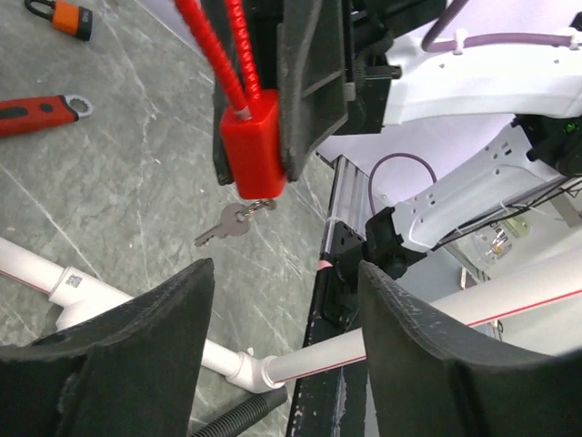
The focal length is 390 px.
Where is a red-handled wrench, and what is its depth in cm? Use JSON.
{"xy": [20, 116], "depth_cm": 39.2}
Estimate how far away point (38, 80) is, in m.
0.44
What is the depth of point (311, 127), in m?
0.17
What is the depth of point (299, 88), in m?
0.15
